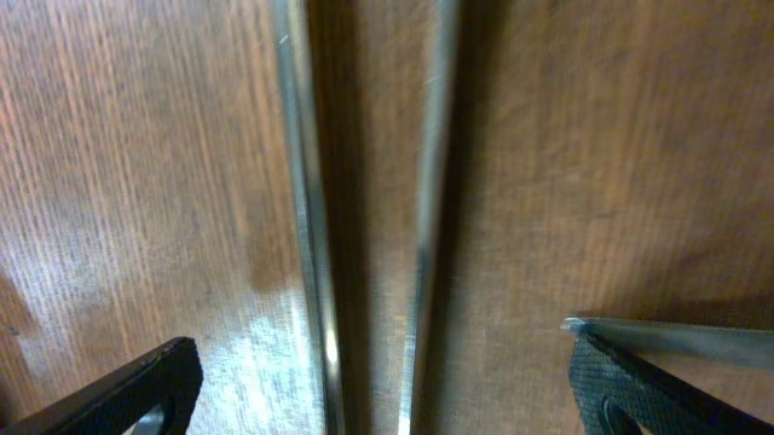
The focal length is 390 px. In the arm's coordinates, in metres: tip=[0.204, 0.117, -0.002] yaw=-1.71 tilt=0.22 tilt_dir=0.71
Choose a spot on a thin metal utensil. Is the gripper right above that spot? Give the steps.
Thin metal utensil: at (442, 47)
Spot straight below the gripper: (390, 335)
Offset right in the picture ≈ 0.010 m
Offset up in the picture ≈ 0.070 m
Picture right, in the arm's axes = (cos(yaw), sin(yaw)) = (cos(-1.71), sin(-1.71)) = (-0.139, -0.990)
Picture up, in the arm's axes = (-sin(yaw), cos(yaw)) = (0.990, -0.139)
Move = offset right × picture right + offset up × picture up = 0.010 × (-0.139, -0.990) + 0.070 × (0.990, -0.139) = (0.068, -0.020) m
New position = tip + move = (0.204, 0.117) + (0.068, -0.020) = (0.272, 0.097) m
Distance to move = √(0.068² + (-0.020)²) = 0.071 m
Lined up (within 0.02 m)? 0.071 ≥ 0.02, so no
